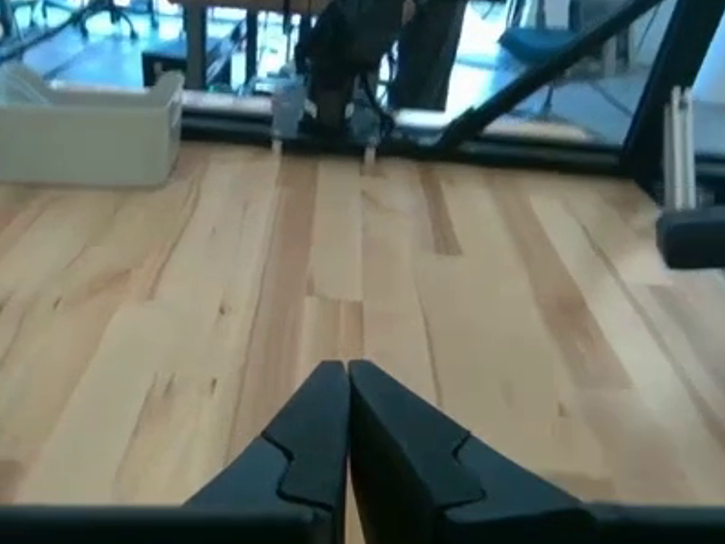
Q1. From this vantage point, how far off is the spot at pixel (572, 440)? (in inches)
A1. It's roughly 14.3 inches from the lens.

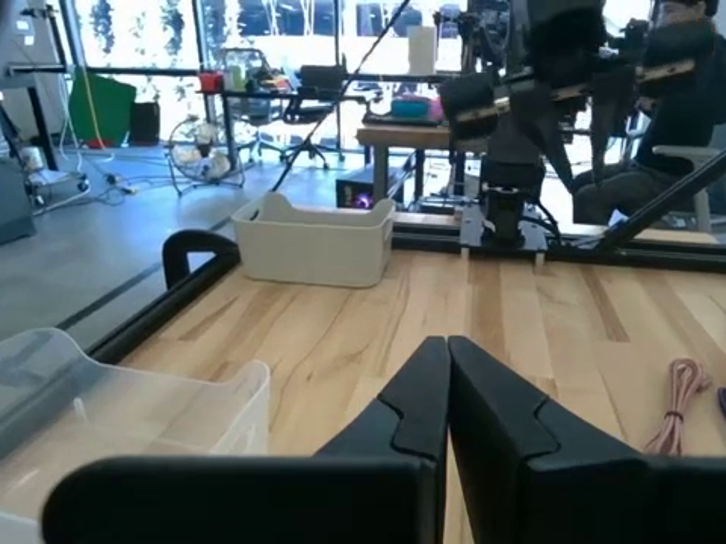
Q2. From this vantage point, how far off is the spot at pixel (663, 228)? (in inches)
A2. It's roughly 30.4 inches from the lens.

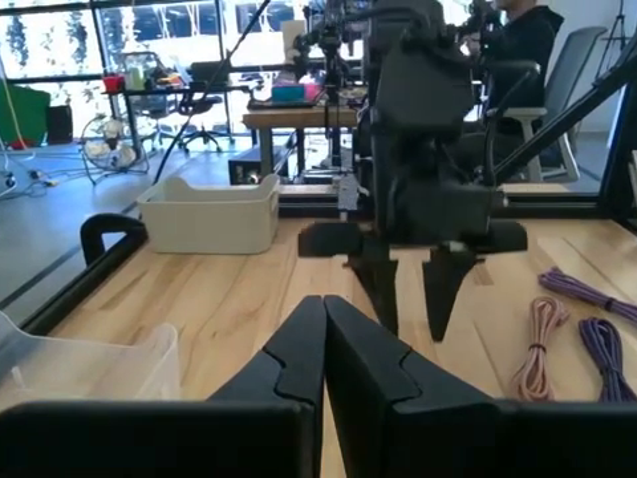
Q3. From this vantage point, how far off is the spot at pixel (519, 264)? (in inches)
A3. It's roughly 22.6 inches from the lens.

